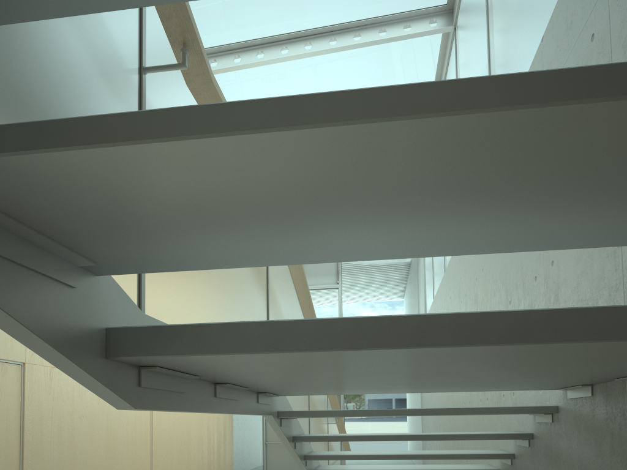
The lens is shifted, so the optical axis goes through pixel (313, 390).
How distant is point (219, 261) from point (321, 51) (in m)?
6.58

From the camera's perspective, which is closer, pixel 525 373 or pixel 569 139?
pixel 569 139

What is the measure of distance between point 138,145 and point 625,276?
1.95 meters

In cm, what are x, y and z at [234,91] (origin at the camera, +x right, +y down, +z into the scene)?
(-112, -422, 733)

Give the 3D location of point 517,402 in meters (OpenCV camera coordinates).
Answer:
(1.41, 0.08, 3.59)

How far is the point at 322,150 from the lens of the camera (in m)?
0.61

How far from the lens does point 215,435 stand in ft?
38.8

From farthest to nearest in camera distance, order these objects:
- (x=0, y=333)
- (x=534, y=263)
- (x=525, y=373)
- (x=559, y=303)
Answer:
(x=0, y=333), (x=534, y=263), (x=559, y=303), (x=525, y=373)

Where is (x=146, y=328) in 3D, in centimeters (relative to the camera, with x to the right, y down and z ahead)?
(-36, -13, 112)

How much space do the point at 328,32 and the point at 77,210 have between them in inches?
272

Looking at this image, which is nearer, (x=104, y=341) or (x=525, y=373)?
(x=104, y=341)

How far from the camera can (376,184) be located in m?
0.70

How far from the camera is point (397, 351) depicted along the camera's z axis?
3.56ft

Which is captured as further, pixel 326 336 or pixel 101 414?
pixel 101 414

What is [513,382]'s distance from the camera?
2060mm

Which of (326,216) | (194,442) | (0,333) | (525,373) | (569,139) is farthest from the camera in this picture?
(194,442)

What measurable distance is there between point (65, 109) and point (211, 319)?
3.04ft

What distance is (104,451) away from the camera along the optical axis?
279 inches

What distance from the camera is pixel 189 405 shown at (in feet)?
5.30

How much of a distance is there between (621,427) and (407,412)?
1.08 metres

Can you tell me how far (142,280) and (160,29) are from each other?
0.78m

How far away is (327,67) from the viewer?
700 centimetres

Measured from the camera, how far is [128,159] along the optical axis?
62cm
